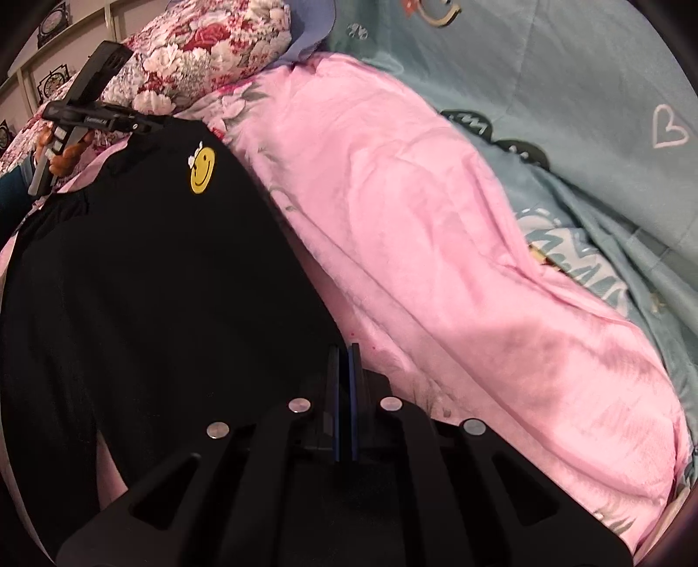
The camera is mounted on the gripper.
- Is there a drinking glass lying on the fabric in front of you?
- No, there isn't one.
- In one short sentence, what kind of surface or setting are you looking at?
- You are looking at a pile of soft fabrics and bedding, with shelves in the background.
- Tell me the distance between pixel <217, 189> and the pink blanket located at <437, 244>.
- The 3D distance between pixel <217, 189> and the pink blanket located at <437, 244> comes to 16.7 centimeters.
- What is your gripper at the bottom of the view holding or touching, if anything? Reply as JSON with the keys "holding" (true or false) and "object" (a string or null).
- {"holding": false, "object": null}
